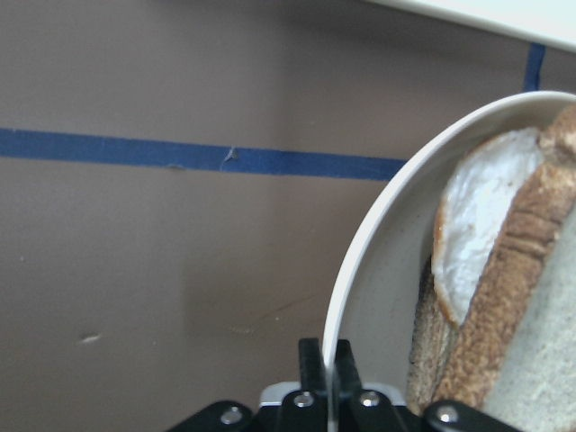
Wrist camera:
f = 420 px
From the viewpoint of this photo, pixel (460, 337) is 6.3 inches away.
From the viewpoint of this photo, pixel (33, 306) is 6.1 inches away.
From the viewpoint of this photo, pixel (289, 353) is 7.2 inches away.
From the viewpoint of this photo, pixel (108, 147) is 5.9 inches away.
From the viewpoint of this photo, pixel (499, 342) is 5.9 inches away.
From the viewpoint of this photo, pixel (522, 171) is 6.4 inches away.
